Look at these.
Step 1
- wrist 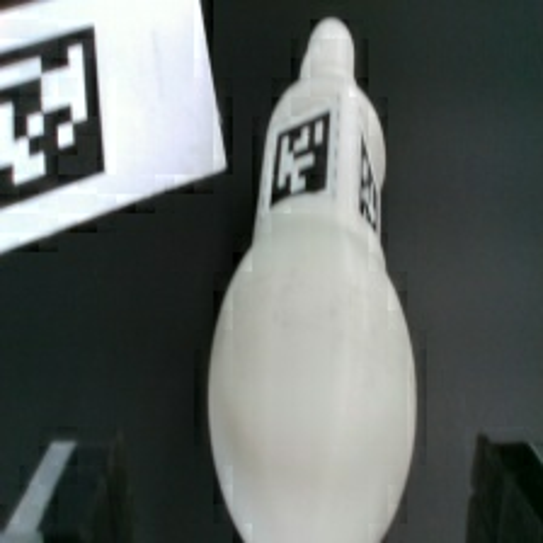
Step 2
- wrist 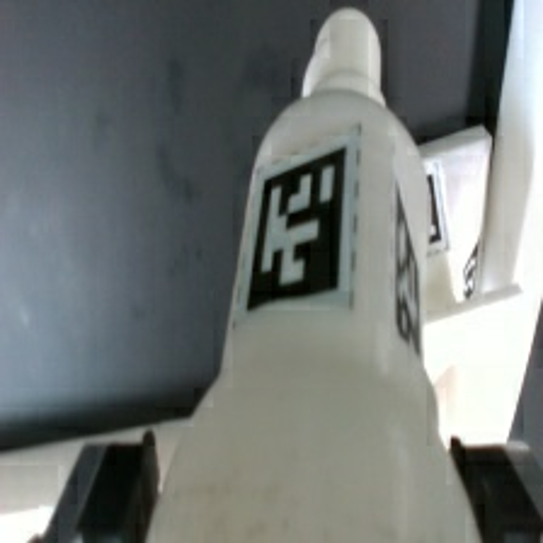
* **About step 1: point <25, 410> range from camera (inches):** 5
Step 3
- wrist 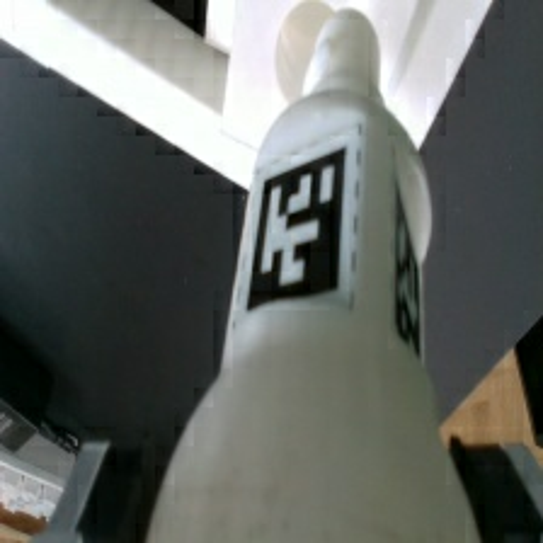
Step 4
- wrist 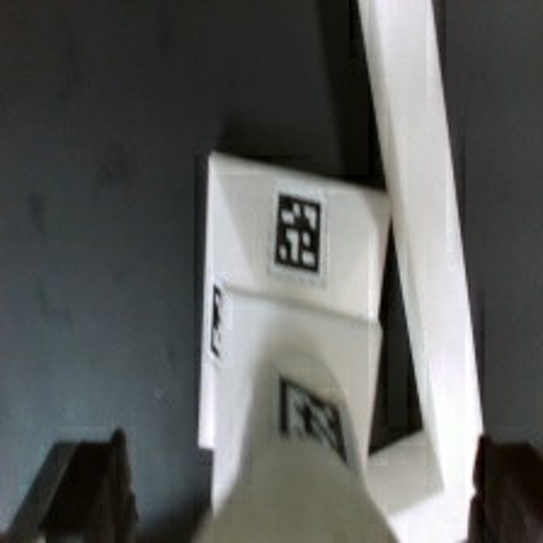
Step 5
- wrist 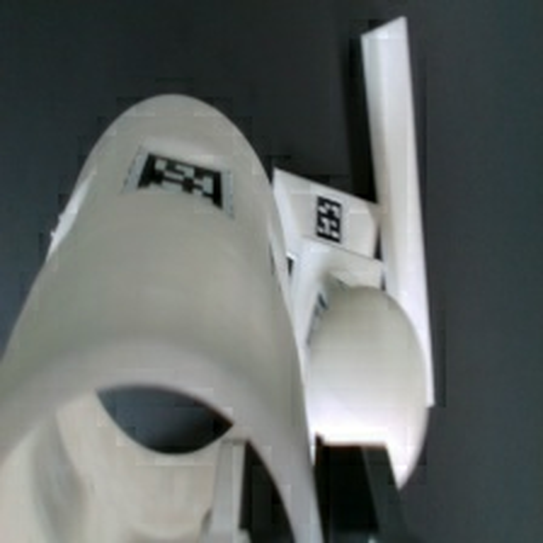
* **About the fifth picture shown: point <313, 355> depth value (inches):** 8
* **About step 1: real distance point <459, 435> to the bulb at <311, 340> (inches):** 3
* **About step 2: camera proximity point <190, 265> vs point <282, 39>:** point <282, 39>
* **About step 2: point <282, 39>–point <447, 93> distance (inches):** 3
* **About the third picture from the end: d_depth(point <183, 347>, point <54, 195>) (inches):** 3
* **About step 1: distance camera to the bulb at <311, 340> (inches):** 4
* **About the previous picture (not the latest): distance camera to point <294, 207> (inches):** 7
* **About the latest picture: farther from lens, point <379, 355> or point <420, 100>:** point <420, 100>
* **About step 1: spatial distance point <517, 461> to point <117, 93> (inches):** 7
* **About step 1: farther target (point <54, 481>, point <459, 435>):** point <459, 435>
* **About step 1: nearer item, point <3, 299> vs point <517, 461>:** point <517, 461>
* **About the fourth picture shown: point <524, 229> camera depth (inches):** 7
